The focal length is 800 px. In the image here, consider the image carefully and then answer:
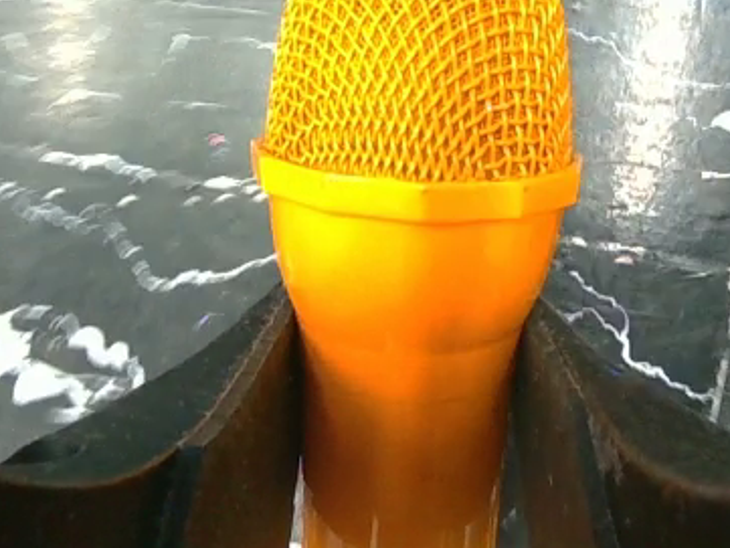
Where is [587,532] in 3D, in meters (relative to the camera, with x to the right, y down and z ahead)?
(0.023, 0.027, 0.083)

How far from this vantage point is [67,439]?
0.290 ft

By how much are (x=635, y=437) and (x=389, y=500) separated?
0.048m

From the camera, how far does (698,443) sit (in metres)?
0.088

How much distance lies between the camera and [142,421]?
0.094m

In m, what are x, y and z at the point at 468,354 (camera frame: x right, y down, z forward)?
(0.015, 0.012, 0.115)

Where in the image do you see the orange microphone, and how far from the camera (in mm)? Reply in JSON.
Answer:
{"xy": [421, 223], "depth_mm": 103}

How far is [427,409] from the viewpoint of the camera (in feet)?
0.383

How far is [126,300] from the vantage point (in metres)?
0.187

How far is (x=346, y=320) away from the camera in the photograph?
0.112 m

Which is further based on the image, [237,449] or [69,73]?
[69,73]

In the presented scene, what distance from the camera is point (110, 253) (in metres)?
0.185

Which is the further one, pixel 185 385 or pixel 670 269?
pixel 670 269

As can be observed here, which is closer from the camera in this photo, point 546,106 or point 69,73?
point 546,106

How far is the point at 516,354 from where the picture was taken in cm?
12.7

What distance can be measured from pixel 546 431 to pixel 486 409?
1.5 cm

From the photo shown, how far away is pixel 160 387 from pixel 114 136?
9.2cm

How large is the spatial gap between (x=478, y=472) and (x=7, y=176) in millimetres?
127
